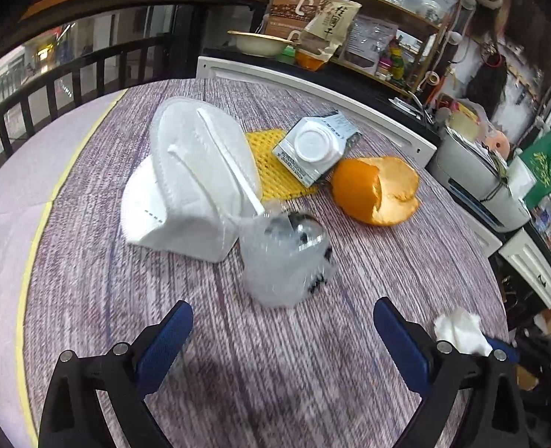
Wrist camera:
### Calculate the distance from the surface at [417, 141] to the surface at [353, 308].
about 54.8 cm

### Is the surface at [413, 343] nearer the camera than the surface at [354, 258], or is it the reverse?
the surface at [413, 343]

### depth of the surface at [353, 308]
about 14.4 cm

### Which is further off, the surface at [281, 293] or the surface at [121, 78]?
the surface at [121, 78]

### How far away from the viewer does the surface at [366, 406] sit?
about 9.9 cm

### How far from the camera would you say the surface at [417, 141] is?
about 49.0 cm

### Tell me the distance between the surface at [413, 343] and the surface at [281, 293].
about 7.1 cm

